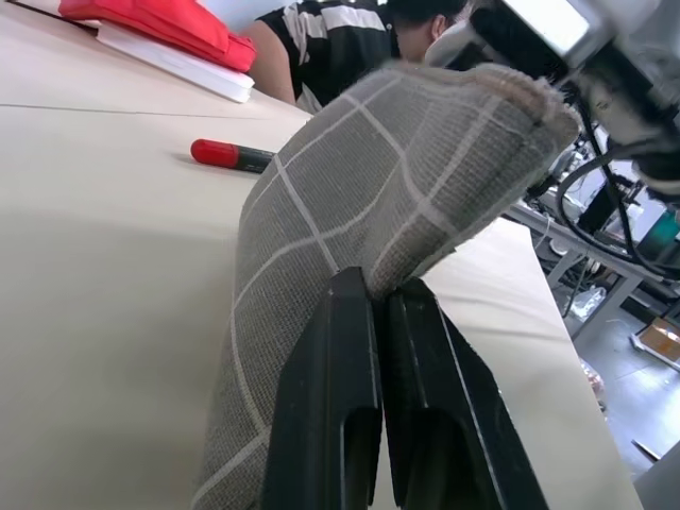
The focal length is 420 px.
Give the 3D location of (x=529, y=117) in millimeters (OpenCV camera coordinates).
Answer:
(32, -23, 69)

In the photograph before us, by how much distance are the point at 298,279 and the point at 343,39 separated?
1048 millimetres

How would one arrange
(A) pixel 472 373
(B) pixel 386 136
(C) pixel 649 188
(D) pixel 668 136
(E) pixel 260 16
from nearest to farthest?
(A) pixel 472 373, (B) pixel 386 136, (D) pixel 668 136, (C) pixel 649 188, (E) pixel 260 16

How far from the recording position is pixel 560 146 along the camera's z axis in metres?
0.07

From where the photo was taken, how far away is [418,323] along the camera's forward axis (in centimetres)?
6.9

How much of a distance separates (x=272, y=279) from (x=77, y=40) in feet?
1.77

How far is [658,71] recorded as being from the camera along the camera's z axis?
0.669ft

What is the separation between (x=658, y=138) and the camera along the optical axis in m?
0.23

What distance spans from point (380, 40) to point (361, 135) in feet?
3.51

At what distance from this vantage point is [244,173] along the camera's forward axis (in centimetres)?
34.5

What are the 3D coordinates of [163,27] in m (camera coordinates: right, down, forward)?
(-0.215, -0.283, 0.514)

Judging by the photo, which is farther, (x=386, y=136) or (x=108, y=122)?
(x=108, y=122)

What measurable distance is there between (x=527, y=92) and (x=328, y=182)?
7.2 centimetres

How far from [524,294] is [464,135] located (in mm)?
363

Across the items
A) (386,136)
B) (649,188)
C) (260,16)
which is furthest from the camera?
(260,16)

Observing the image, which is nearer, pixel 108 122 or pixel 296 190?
pixel 296 190

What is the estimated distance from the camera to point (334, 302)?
0.238 ft

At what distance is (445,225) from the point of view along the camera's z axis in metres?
0.07

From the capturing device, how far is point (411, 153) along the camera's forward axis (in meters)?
0.09

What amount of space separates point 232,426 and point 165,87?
481mm

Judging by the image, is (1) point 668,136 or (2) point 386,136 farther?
(1) point 668,136

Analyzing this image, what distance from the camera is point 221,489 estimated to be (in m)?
0.09

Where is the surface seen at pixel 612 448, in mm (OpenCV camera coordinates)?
(151, 106, 224)
